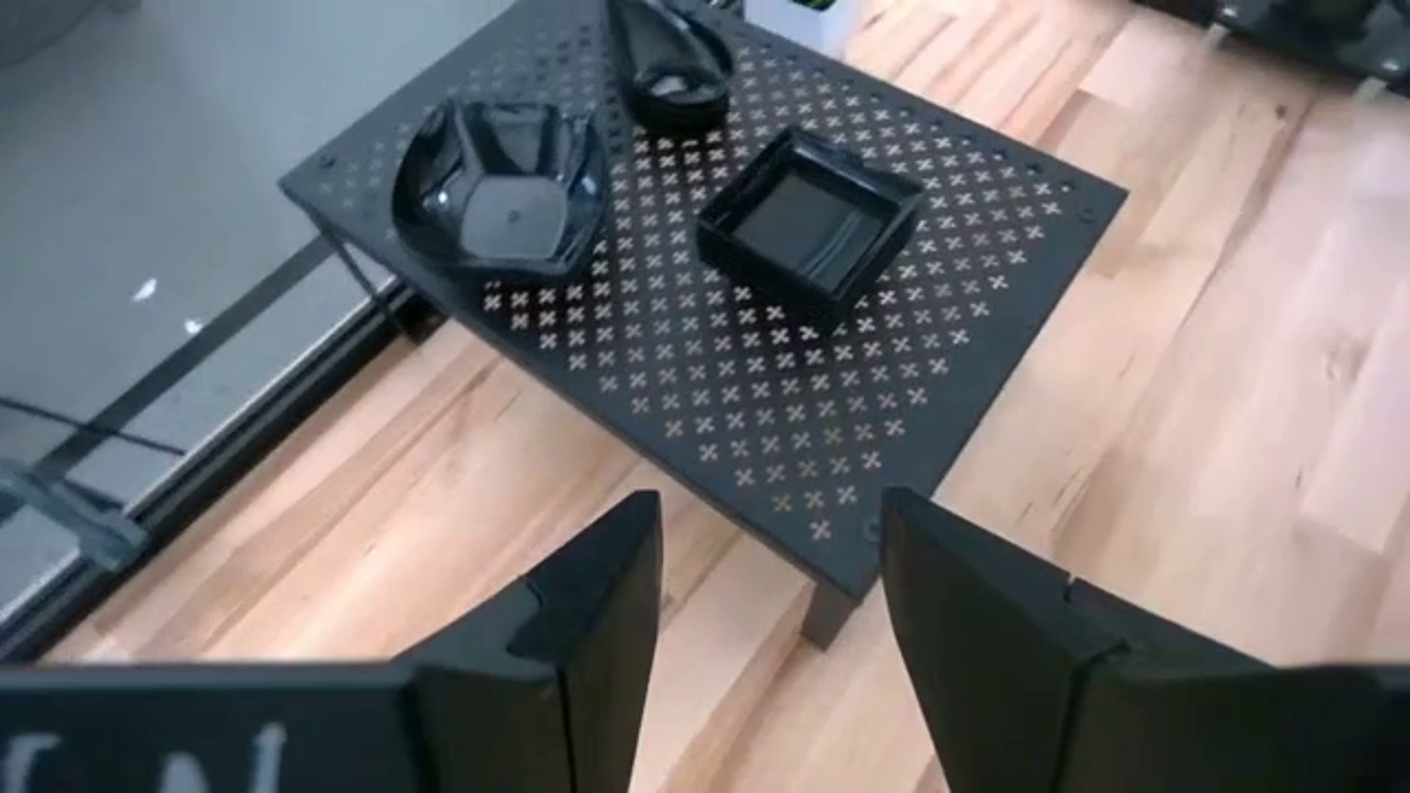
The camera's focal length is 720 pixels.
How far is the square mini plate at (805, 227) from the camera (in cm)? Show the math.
Real span ≈ 6.6 cm
Edges: (734, 178), (884, 267)
Apparent span = √((884 − 734)² + (267 − 178)²) = 174 px
Depth = focal length × real span / apparent span = 720 × 6.6 / 174 = 27.3 cm
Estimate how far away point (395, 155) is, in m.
0.336
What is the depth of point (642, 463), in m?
0.403
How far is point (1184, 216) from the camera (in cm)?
46.5
